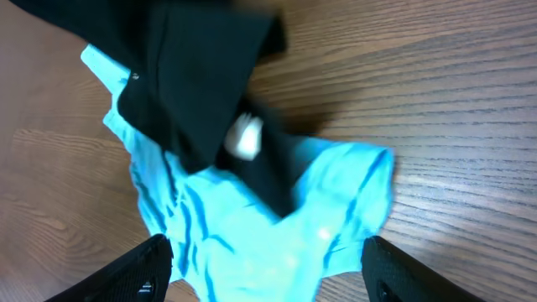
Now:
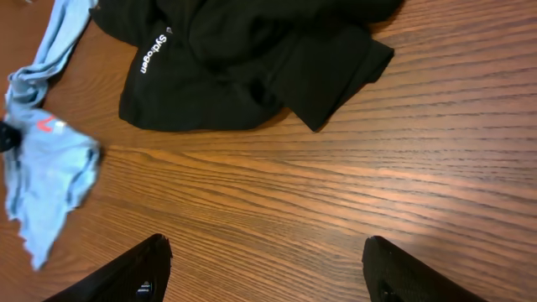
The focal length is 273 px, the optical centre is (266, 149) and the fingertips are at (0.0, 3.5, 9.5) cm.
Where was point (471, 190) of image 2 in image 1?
[509, 202]
